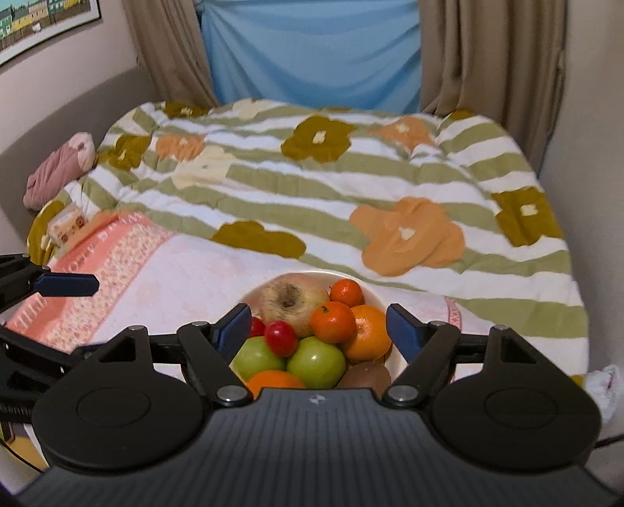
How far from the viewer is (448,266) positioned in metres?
0.585

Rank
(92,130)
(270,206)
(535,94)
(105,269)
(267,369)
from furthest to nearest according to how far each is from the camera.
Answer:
(92,130) > (535,94) > (270,206) > (105,269) > (267,369)

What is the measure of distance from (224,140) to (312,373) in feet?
3.293

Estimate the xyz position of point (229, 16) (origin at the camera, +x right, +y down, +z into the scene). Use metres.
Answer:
(-0.460, -1.184, 1.159)

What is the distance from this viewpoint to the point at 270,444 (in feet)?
0.139

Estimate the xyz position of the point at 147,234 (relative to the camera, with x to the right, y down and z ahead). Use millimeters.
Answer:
(-306, -9, 468)

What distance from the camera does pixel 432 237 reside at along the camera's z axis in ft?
2.058

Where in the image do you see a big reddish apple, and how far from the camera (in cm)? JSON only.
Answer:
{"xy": [293, 298], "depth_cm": 28.0}

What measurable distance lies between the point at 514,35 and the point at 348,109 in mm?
828

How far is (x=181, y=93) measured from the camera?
4.593 feet

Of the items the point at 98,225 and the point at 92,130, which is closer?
the point at 98,225

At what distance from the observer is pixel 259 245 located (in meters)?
0.675

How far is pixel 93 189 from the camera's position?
2.827 feet

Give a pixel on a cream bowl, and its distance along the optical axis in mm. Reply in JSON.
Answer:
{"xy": [371, 295], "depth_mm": 310}

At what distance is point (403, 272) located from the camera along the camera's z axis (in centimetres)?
59.8

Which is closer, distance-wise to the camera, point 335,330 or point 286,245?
point 335,330

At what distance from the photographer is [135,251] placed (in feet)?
1.440

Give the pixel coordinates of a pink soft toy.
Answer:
(59, 172)

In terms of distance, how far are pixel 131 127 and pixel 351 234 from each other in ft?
3.908

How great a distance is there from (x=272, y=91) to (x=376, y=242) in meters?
1.190
